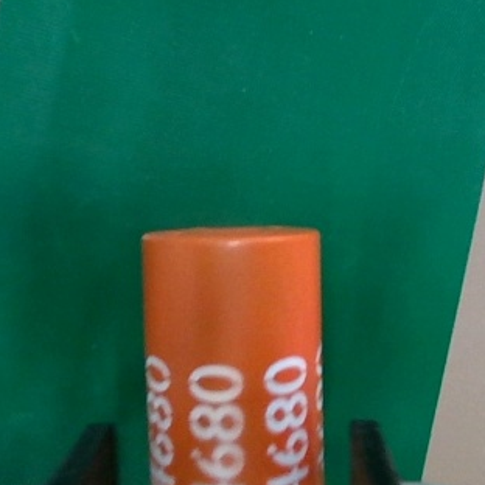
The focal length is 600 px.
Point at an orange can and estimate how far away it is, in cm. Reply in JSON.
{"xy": [235, 404], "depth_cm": 12.5}
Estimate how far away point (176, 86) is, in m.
0.168
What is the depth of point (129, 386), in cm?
16.9
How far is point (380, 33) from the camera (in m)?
0.181
